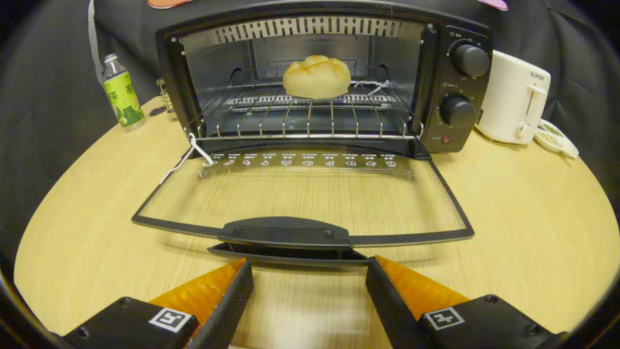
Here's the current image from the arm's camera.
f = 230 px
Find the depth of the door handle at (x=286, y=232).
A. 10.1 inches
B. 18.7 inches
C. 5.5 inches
C. 5.5 inches
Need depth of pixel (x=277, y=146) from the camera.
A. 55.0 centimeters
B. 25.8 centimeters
B. 25.8 centimeters
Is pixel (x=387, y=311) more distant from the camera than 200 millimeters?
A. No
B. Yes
A. No
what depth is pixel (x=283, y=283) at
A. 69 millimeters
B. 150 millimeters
B. 150 millimeters
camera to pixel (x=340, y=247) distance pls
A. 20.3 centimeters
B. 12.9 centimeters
B. 12.9 centimeters
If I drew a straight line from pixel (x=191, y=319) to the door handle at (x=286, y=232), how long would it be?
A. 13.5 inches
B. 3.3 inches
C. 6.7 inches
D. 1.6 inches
B. 3.3 inches
